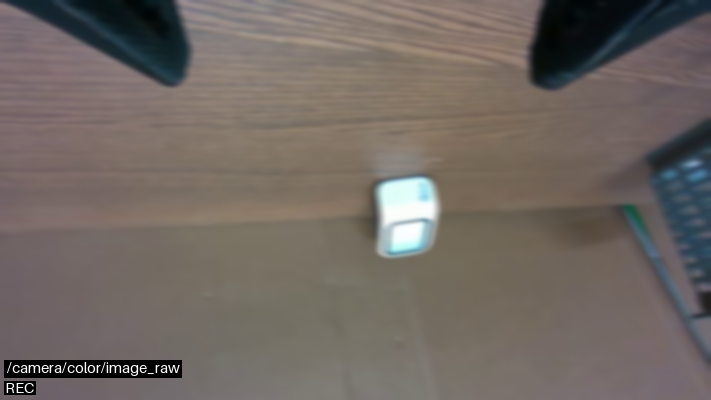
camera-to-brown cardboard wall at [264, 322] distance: 54.6 centimetres.
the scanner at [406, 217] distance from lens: 54.4 centimetres.
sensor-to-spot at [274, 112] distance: 37.4 centimetres.
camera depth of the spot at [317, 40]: 30.4 centimetres.
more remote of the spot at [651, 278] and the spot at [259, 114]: The spot at [651, 278].
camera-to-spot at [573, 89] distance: 43.1 centimetres.
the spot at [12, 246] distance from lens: 49.2 centimetres.
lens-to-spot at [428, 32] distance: 31.8 centimetres.
